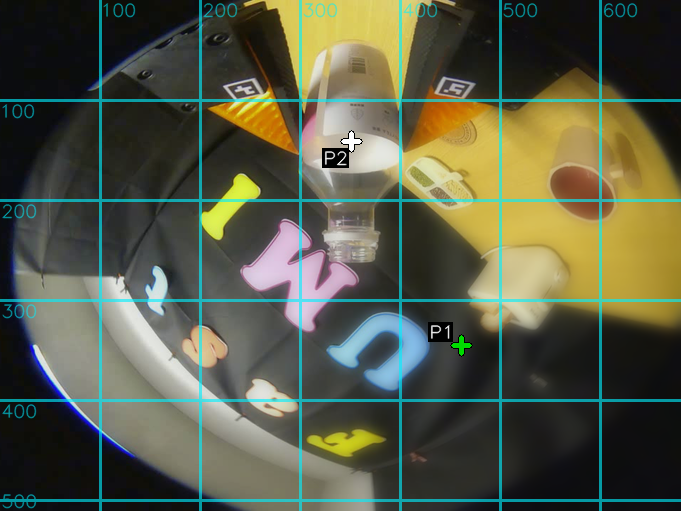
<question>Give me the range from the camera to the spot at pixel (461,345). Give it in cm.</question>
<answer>about 72.3 cm</answer>
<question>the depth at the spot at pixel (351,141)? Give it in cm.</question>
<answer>about 9.8 cm</answer>
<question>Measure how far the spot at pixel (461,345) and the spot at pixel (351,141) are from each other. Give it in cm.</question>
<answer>about 89.1 cm</answer>
